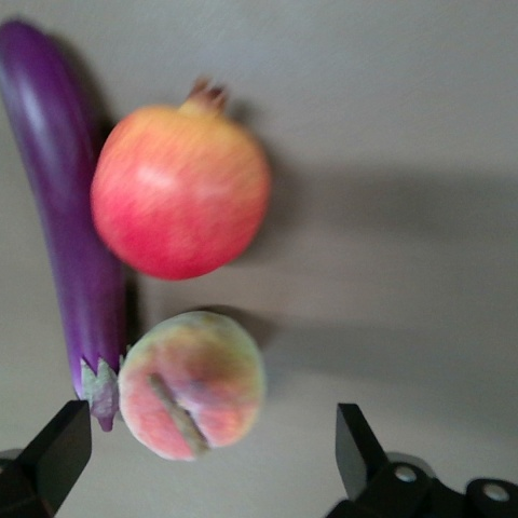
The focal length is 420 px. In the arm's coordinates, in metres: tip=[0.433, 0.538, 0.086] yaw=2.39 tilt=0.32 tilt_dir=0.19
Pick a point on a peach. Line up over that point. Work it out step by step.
Peach: pixel (192, 377)
Where the gripper would land: (238, 350)
Offset right in the picture ~ -0.019 m
Offset up in the picture ~ -0.006 m
Picture right, in the arm's axes = (cos(yaw), sin(yaw)) = (cos(2.39), sin(2.39)) = (-0.731, 0.683)
Picture up, in the arm's axes = (-sin(yaw), cos(yaw)) = (-0.683, -0.731)
Move = offset right * picture right + offset up * picture up = -0.019 * (-0.731, 0.683) + (-0.006) * (-0.683, -0.731) = (0.018, -0.009) m
Goal = tip + move = (0.433, 0.538) + (0.018, -0.009) = (0.451, 0.529) m
Distance to move = sqrt(0.018**2 + (-0.009)**2) = 0.02012 m
Already lined up (within 0.02 m)? 0.02012 >= 0.02, so no
